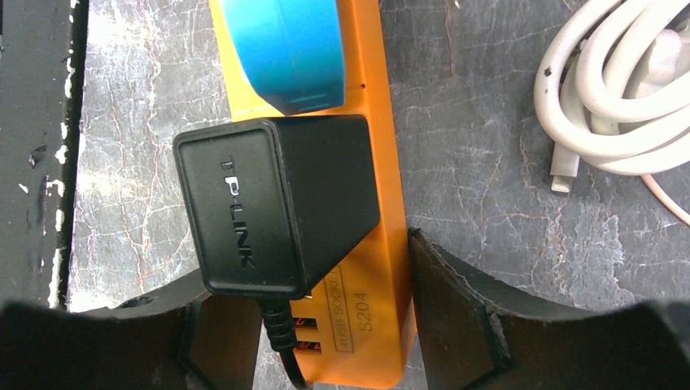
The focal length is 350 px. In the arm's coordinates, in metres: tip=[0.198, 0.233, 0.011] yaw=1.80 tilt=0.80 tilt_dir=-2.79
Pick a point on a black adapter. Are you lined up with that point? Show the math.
Black adapter: pixel (277, 174)
Going straight down, the gripper lands at: (339, 235)
Offset right in the image ≈ -0.001 m
Offset up in the image ≈ 0.028 m
Image right, in the arm's axes = (cos(yaw), sin(yaw)) = (cos(1.80), sin(1.80)) = (-0.227, 0.974)
Image up, in the arm's axes = (-sin(yaw), cos(yaw)) = (-0.974, -0.227)
Move = offset right × image right + offset up × image up = -0.001 × (-0.227, 0.974) + 0.028 × (-0.974, -0.227) = (-0.027, -0.007) m
New position = tip + move = (0.198, 0.233) + (-0.027, -0.007) = (0.171, 0.226) m
Distance to move = √((-0.027)² + (-0.007)²) = 0.028 m
Lined up (within 0.02 m)? 0.028 ≥ 0.02, so no
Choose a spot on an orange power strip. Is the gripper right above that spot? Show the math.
Orange power strip: pixel (355, 316)
Going straight down, the gripper lands at: (339, 235)
Offset right in the image ≈ 0.010 m
Offset up in the image ≈ -0.021 m
Image right, in the arm's axes = (cos(yaw), sin(yaw)) = (cos(1.80), sin(1.80)) = (-0.227, 0.974)
Image up, in the arm's axes = (-sin(yaw), cos(yaw)) = (-0.974, -0.227)
Move = offset right × image right + offset up × image up = 0.010 × (-0.227, 0.974) + (-0.021) × (-0.974, -0.227) = (0.018, 0.015) m
New position = tip + move = (0.198, 0.233) + (0.018, 0.015) = (0.216, 0.248) m
Distance to move = √(0.018² + 0.015²) = 0.023 m
Lined up (within 0.02 m)? 0.023 ≥ 0.02, so no
